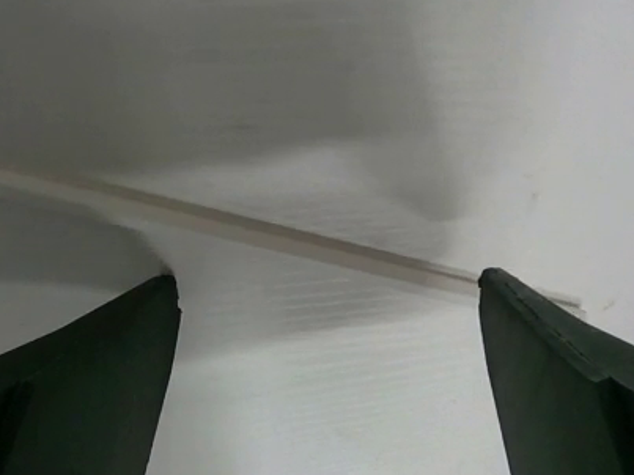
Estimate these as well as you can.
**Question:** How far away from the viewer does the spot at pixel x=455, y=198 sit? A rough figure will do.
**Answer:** Approximately 15 centimetres

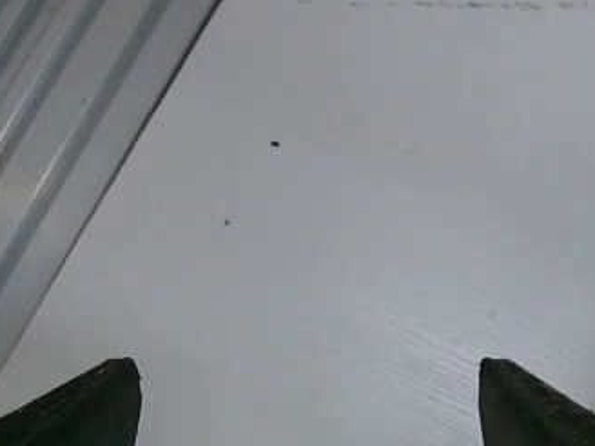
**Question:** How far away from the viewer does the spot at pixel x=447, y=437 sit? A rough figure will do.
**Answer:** Approximately 36 centimetres

